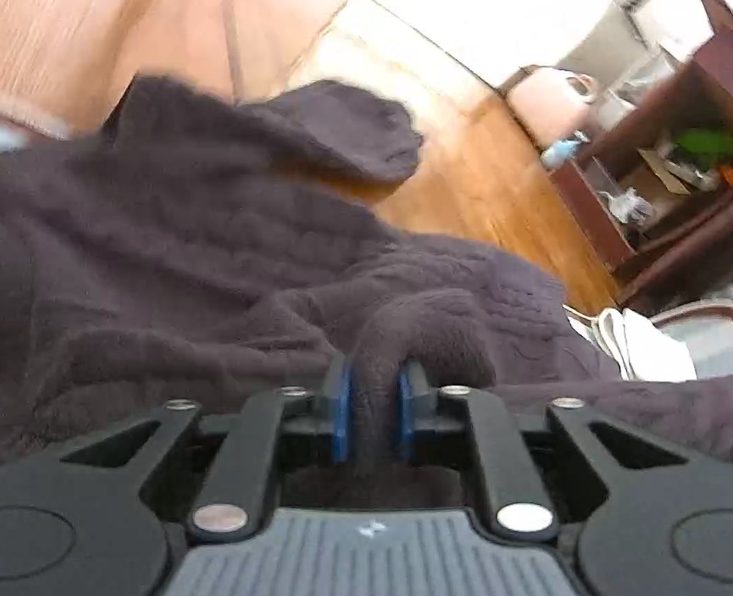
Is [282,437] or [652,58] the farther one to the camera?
[652,58]

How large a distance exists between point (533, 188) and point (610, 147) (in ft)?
1.22

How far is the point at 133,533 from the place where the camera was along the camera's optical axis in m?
0.06

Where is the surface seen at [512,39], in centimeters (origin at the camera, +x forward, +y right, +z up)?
(144.0, 46.3, 80.9)

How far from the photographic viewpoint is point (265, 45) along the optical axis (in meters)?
0.62

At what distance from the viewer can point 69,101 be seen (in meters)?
0.34

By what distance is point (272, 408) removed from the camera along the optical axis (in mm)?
95

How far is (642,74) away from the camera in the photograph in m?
1.47

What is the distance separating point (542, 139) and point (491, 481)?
1624 mm

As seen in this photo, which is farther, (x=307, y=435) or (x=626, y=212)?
(x=626, y=212)

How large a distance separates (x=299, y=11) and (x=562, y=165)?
0.91 meters

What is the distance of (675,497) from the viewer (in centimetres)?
6.3

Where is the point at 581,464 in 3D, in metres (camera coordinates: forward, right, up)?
(0.077, 0.035, -0.028)

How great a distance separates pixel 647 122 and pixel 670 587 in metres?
1.47

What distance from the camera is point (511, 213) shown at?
2.971 feet

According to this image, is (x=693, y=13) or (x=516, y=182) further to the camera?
(x=693, y=13)

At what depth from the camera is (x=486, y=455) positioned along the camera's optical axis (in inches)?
3.05

